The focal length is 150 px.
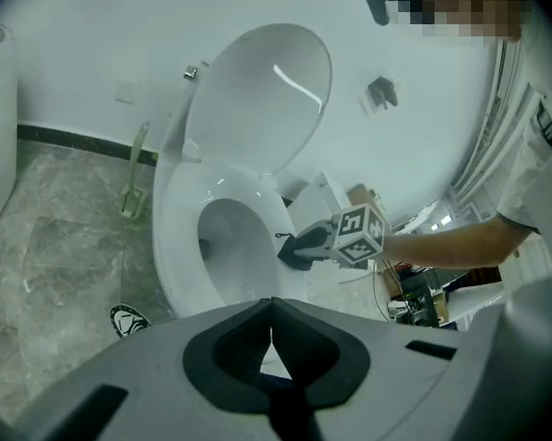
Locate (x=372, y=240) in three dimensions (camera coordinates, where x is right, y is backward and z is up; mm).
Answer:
(158, -229, -32)

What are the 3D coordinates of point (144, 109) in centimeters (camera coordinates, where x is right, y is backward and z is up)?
(-53.5, -42.5, 46.7)

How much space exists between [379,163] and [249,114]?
4.459ft

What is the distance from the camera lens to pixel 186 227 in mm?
251

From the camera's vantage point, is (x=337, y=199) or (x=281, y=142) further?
(x=337, y=199)

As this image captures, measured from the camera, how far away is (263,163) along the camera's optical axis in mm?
471

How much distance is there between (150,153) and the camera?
23.32 inches

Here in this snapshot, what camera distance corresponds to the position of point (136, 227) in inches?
18.82

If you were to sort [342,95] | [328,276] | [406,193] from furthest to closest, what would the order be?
[406,193], [328,276], [342,95]

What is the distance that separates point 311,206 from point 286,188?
32.6 centimetres

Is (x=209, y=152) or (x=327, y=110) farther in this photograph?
(x=327, y=110)

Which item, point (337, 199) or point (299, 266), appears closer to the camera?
point (299, 266)

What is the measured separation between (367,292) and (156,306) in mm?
2337

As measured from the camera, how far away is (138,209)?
459mm

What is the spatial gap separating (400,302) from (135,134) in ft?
12.92

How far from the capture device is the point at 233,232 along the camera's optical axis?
19.79 inches

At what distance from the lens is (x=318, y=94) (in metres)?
0.36

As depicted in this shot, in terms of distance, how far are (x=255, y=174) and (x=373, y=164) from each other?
1241 mm

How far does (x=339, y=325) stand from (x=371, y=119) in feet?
3.82

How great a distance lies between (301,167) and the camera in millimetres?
1041

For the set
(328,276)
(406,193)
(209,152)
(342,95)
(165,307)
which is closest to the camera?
(209,152)

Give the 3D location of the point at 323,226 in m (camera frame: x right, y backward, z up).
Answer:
(0.111, -0.352, -0.013)

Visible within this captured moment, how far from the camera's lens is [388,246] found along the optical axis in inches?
10.03
